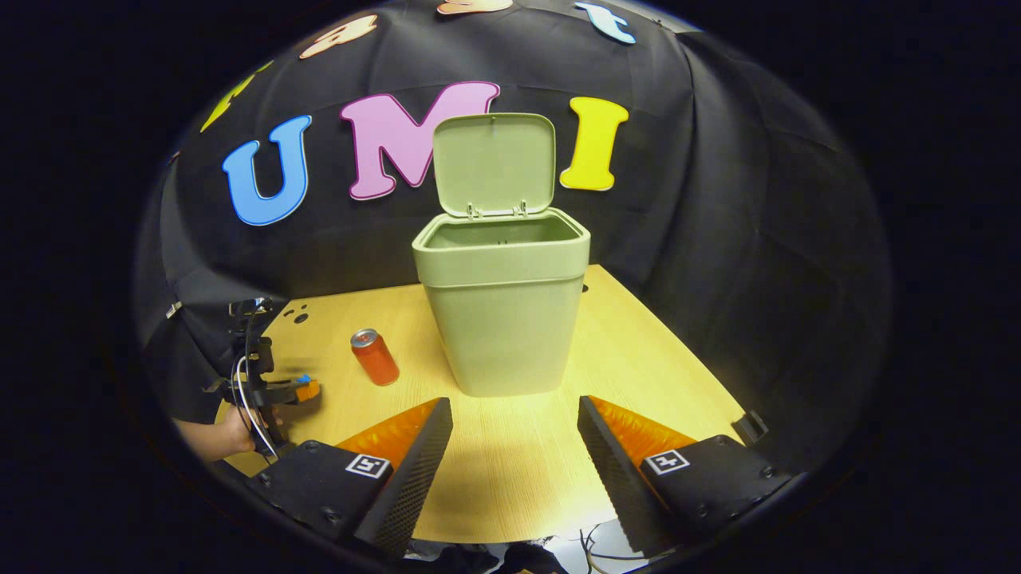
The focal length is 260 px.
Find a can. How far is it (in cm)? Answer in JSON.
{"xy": [370, 349], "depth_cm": 37.4}
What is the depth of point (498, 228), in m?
0.423
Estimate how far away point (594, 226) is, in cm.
68.4
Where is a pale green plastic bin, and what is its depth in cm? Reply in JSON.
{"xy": [501, 249], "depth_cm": 24.5}
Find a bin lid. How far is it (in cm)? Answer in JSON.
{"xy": [494, 148], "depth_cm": 34.1}
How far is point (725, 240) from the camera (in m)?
0.535
